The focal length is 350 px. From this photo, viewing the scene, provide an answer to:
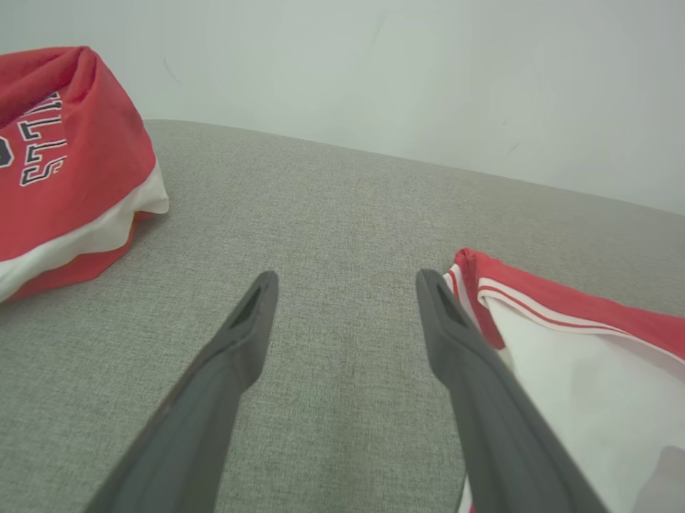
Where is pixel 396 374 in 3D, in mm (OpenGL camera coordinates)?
(28, -63, -179)

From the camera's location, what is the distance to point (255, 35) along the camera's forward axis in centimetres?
50.8

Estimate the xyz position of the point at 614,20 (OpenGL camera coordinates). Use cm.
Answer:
(38.0, 33.2, -47.0)

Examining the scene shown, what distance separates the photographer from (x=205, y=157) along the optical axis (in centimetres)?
33.5

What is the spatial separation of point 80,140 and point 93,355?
4.16 inches

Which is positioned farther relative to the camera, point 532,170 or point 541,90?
point 532,170

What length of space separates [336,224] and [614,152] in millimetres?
573

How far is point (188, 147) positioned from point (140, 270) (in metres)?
0.195

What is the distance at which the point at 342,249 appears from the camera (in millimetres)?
244

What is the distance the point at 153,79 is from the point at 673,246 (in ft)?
2.380

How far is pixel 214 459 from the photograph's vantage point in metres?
0.066

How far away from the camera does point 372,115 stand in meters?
0.562

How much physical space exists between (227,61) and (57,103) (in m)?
0.414

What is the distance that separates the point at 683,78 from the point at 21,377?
32.39 inches

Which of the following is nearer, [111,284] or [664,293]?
[111,284]

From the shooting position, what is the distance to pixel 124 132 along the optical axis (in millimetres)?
188

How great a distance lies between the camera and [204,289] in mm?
201

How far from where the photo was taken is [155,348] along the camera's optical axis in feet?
0.560

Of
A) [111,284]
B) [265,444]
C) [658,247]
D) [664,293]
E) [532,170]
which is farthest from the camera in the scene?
[532,170]

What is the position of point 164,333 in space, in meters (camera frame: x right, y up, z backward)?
(-0.094, -0.041, -0.178)

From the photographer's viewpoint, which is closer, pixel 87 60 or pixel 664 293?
pixel 87 60

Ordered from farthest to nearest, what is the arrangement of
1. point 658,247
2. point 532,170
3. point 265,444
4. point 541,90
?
1. point 532,170
2. point 541,90
3. point 658,247
4. point 265,444

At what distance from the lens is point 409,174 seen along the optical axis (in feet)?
1.222
